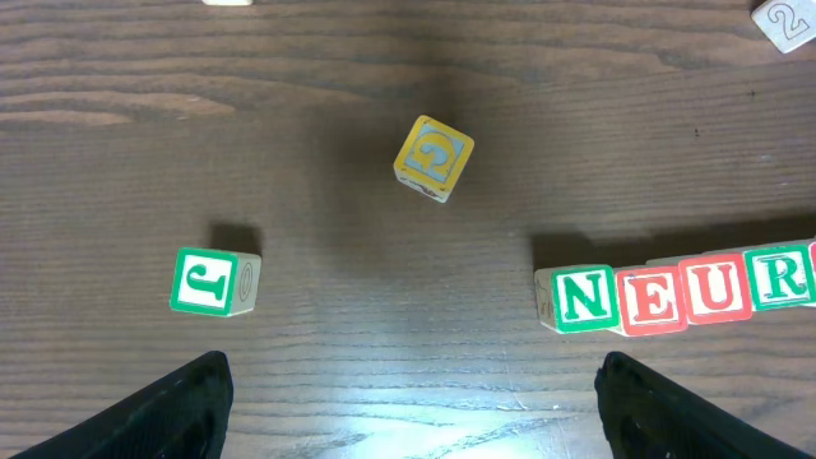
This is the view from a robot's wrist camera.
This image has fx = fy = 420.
[request] Could you tell me the side and height adjustment to line the gripper up with the yellow-faced cube @ column 435, row 153?
[reply] 1.2 cm to the right; 1.8 cm up
[request] Tell me the along-axis distance from the gripper's tips to the pale-sided cube @ column 217, row 279.
[reply] ~9.5 cm
[request] So is the pale-sided cube @ column 217, row 279 left of the fingers, or right of them?
[reply] left
[request] How much further along its pointing direction must the tool tip go to reach the level of the yellow-faced cube @ column 435, row 153?
[reply] ~12.3 cm
